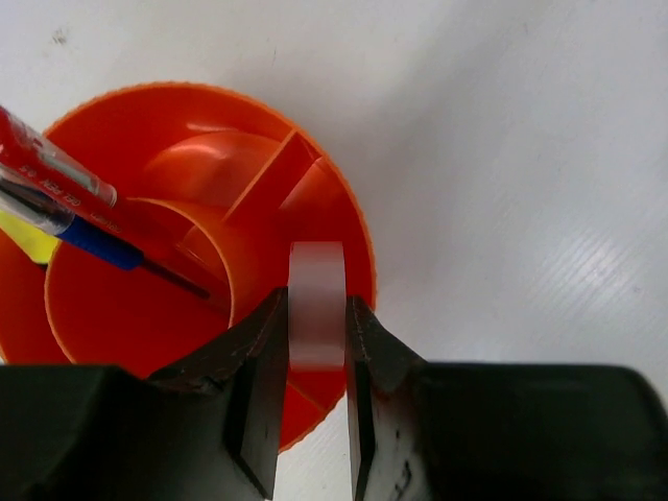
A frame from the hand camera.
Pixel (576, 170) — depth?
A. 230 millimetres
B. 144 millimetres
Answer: A. 230 millimetres
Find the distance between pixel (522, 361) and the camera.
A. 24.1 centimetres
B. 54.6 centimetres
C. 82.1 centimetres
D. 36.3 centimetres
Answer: A. 24.1 centimetres
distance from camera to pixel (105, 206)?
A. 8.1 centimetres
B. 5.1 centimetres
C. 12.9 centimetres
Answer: C. 12.9 centimetres
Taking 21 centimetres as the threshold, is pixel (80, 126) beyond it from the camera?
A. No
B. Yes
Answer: A. No
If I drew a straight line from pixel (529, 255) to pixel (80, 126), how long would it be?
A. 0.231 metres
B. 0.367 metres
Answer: A. 0.231 metres
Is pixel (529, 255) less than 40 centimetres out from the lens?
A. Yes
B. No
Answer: A. Yes
